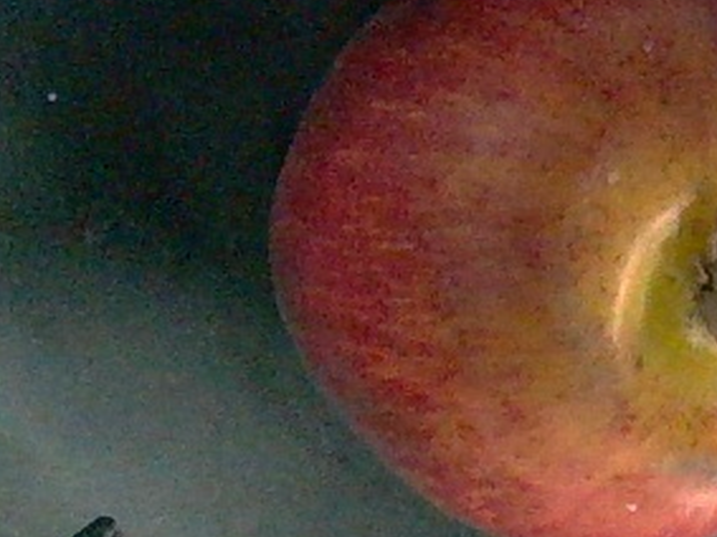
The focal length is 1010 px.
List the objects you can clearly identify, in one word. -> Apple
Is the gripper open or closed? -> I can't tell, because too little of the gripper is in view.
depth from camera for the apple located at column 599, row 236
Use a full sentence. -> The camera's distance to the apple located at column 599, row 236 comes out to 9.5 cm.
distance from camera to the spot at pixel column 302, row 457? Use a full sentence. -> The z-distance from the camera to the spot at pixel column 302, row 457 is 15.8 cm.
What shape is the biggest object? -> It is round.
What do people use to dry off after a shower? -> A towel
